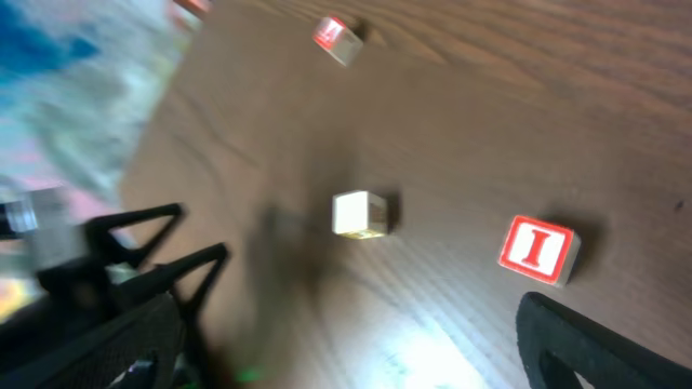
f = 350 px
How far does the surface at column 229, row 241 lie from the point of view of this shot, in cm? 41.9
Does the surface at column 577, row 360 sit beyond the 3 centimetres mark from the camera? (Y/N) Y
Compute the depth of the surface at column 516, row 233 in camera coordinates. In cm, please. 19.4
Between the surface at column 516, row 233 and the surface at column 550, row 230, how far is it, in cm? 1.7
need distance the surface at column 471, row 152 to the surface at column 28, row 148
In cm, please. 104.2
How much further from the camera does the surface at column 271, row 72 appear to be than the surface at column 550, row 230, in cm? 26.5
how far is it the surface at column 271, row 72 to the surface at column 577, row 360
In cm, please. 44.6
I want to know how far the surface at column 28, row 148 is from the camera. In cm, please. 84.2
